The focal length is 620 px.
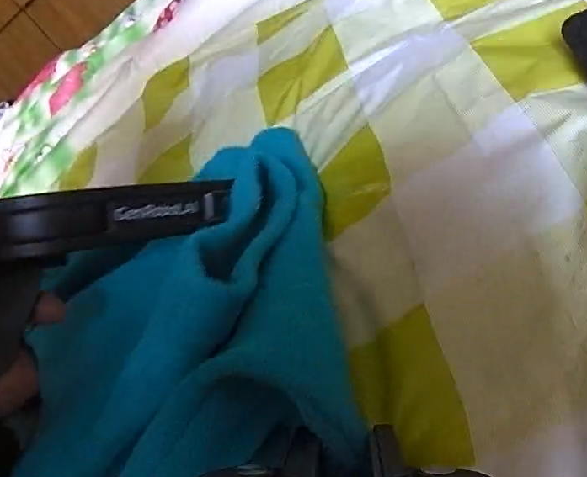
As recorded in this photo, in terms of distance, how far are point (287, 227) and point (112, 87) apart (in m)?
0.426

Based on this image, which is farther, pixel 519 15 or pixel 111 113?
pixel 111 113

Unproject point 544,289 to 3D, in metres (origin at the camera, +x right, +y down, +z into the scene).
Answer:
(0.065, 0.013, 0.155)

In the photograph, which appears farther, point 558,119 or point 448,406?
point 558,119

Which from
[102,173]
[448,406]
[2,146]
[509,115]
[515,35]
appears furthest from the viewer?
[2,146]

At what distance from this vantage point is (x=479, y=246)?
7.05 inches

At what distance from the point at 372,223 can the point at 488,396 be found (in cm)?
8.7

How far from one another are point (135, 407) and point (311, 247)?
0.078m

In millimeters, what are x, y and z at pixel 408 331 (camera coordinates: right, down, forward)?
(33, 26, 177)

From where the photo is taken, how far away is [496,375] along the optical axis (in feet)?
0.488

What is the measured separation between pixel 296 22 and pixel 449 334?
0.298m

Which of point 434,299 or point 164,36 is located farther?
point 164,36

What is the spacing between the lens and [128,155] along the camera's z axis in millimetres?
451

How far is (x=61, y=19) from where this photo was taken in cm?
224.5

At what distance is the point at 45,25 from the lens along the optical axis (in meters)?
2.252

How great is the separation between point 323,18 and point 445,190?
0.697 feet

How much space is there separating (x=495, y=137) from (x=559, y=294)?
7.4cm

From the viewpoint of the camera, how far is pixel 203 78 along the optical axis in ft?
1.447

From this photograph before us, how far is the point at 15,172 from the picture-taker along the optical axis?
2.121 feet

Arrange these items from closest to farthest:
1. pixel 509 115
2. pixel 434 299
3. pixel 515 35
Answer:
pixel 434 299
pixel 509 115
pixel 515 35

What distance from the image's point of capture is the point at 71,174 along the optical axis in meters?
0.524

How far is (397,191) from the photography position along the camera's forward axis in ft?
0.723

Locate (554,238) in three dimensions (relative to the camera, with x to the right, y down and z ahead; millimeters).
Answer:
(72, -1, 163)
